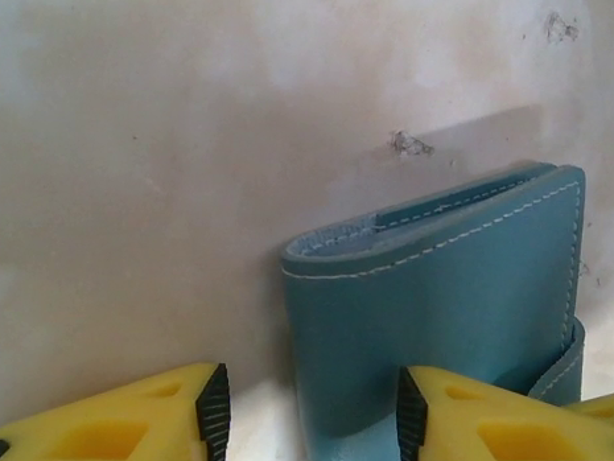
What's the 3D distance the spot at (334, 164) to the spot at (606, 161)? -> 9.6 cm
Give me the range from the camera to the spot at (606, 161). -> 14.8 cm
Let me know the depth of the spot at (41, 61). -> 6.8 cm
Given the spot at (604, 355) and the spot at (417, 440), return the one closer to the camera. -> the spot at (417, 440)
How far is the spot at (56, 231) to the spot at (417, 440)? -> 6.2 cm
